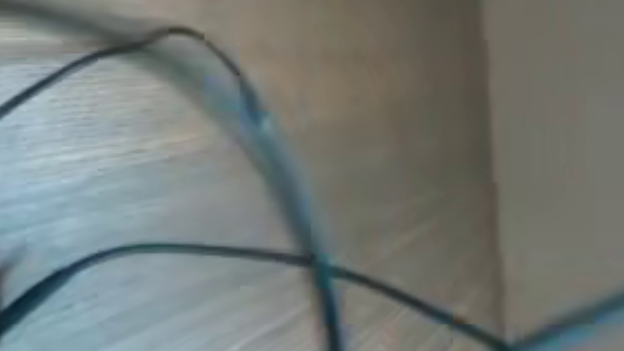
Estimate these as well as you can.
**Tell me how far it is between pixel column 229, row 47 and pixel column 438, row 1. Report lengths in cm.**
39.4

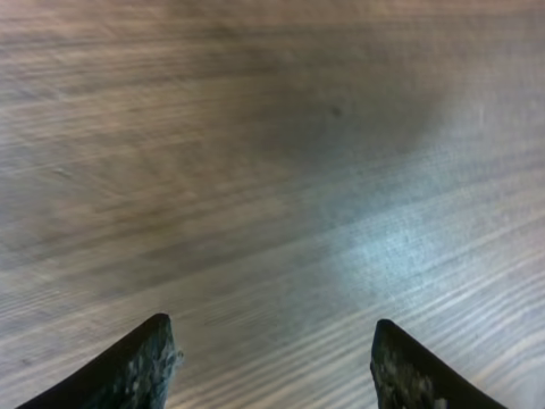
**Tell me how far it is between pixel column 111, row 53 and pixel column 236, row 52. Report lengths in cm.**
3.7

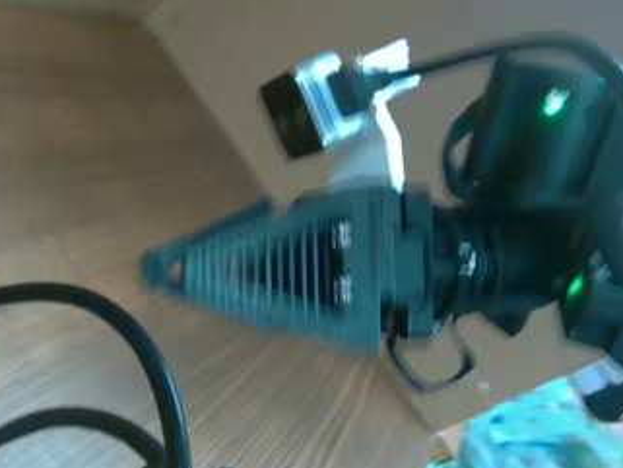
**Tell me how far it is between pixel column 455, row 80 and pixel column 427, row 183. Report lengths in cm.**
13.6

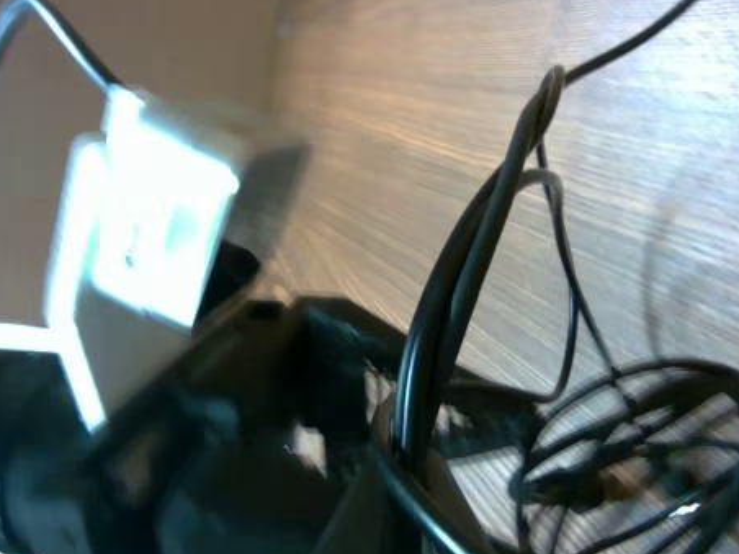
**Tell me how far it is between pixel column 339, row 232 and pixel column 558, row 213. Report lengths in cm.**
29.6

